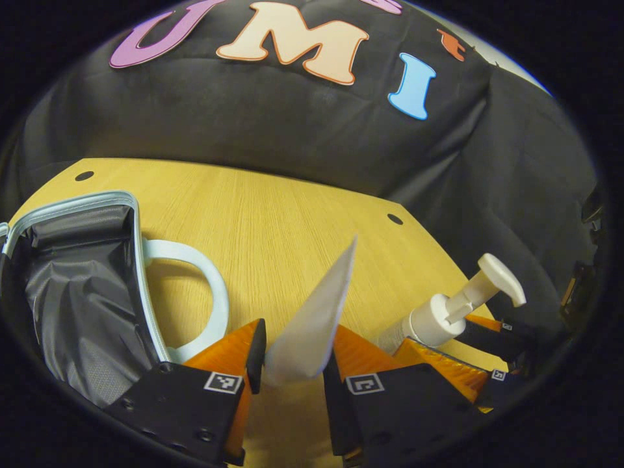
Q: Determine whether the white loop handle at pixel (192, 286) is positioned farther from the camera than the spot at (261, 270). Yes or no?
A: no
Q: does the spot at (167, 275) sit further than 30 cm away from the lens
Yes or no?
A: no
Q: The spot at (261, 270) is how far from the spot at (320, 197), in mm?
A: 296 mm
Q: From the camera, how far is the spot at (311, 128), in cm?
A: 44.8 cm
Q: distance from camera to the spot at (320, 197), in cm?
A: 49.6 cm
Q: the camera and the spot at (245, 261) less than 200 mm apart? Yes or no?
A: no
